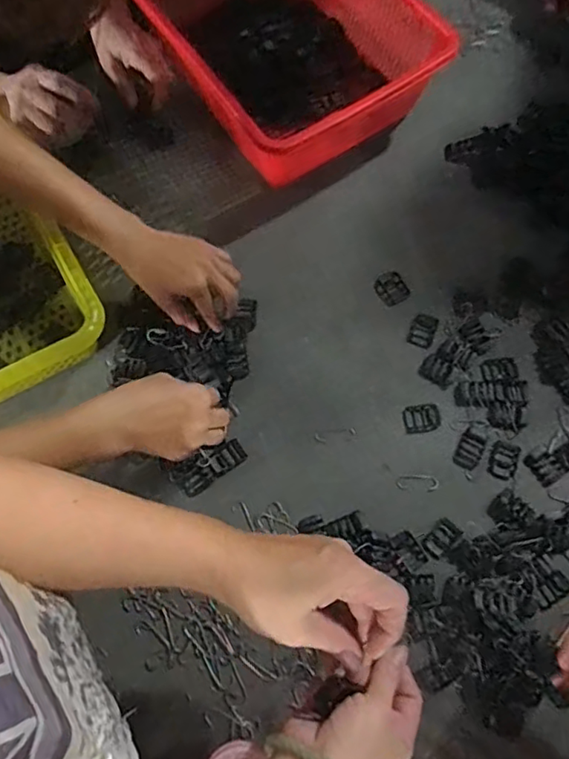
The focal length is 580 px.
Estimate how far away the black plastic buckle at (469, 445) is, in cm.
62.3
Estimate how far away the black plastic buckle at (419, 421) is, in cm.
63.3
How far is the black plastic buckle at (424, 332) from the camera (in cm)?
66.5
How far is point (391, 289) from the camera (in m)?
0.680
